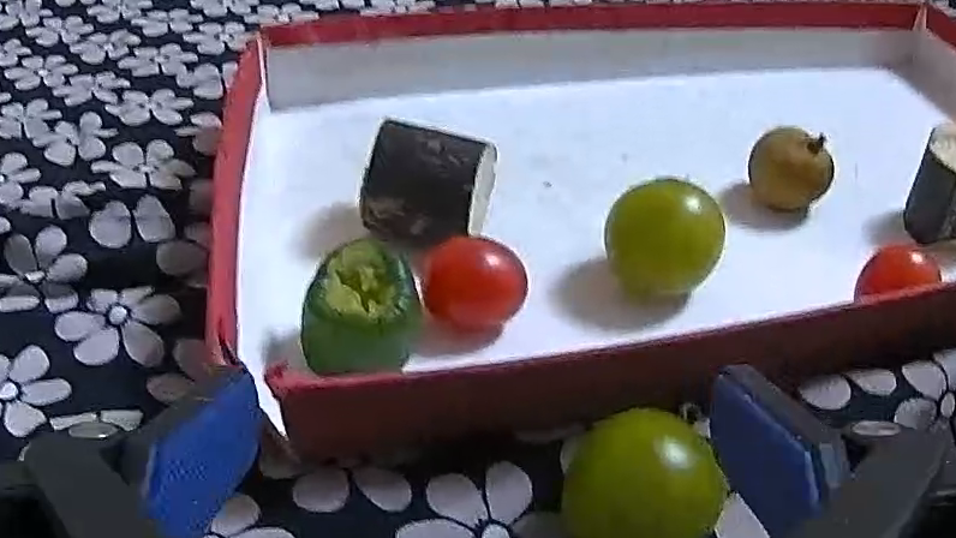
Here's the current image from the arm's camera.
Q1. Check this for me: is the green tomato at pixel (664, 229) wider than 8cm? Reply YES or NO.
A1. NO.

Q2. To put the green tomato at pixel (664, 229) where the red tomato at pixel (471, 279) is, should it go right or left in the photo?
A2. left

